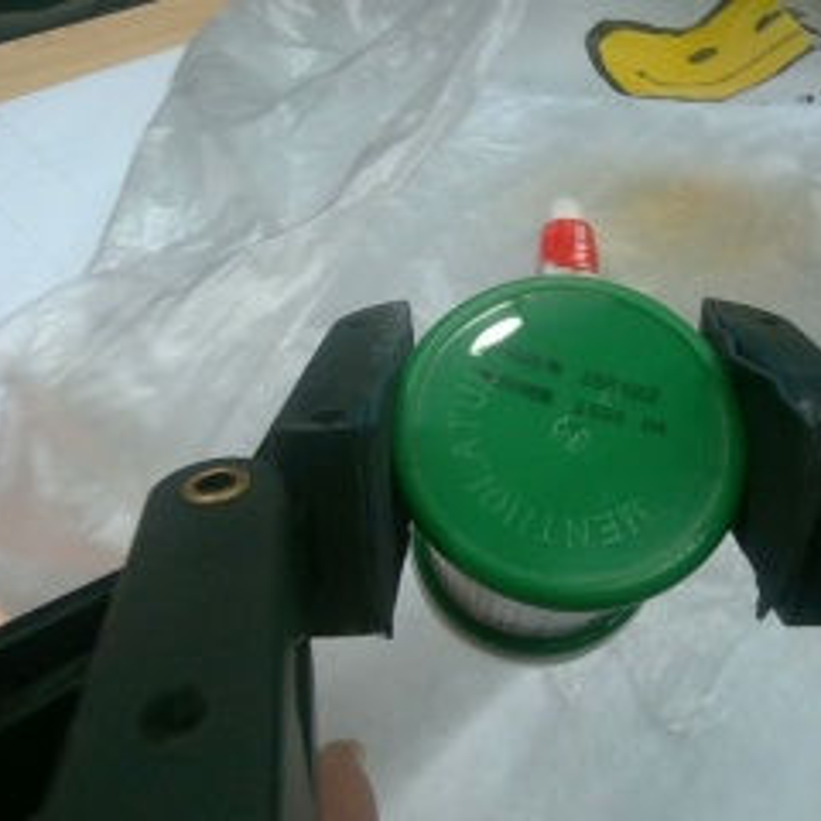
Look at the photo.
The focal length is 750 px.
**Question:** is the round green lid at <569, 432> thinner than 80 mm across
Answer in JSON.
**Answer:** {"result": true}

